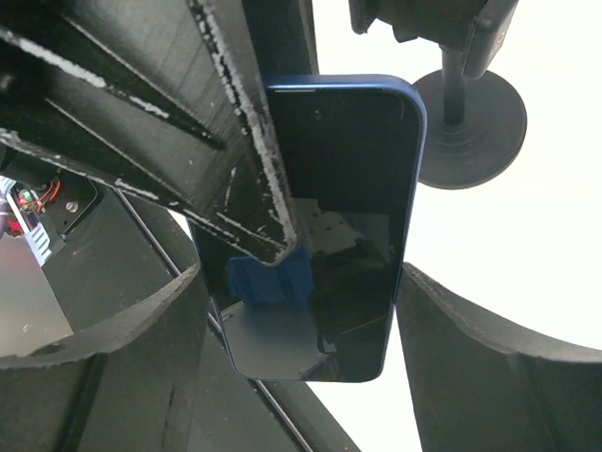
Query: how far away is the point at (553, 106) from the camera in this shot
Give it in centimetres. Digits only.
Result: 31.4
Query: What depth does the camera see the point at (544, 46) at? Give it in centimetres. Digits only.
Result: 33.0
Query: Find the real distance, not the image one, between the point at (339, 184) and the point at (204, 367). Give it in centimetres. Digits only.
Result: 30.2
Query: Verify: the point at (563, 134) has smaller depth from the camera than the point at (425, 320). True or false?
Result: False
